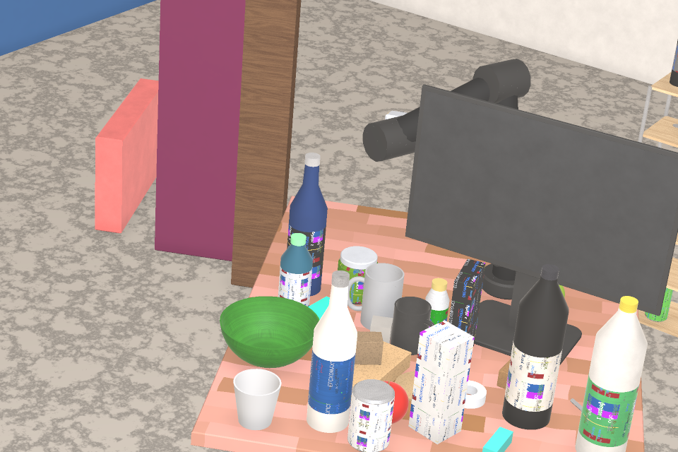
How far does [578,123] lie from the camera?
5594 mm

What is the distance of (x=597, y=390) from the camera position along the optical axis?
255.4 centimetres

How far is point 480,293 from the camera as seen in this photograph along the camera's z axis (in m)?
2.86

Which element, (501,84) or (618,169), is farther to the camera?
(501,84)

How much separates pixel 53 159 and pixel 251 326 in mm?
2274

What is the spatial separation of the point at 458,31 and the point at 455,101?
11.834 ft

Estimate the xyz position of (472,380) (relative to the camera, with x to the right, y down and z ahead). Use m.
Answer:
(0.252, 0.292, 2.817)

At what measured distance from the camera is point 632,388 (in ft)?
8.35

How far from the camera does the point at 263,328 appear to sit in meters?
2.88

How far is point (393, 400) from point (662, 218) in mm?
611

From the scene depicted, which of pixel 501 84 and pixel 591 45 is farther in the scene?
pixel 591 45

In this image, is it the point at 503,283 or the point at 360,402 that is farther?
the point at 503,283

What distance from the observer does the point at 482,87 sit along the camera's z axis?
2971 millimetres

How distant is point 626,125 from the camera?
5.61 m

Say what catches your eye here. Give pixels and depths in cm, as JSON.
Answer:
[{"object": "bottle", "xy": [310, 217], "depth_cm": 295.7}, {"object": "box", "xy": [441, 381], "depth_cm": 257.1}]

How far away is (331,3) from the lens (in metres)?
6.56

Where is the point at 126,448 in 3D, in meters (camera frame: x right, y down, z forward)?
(-0.513, 0.539, 3.598)

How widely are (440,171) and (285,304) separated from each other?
398 millimetres
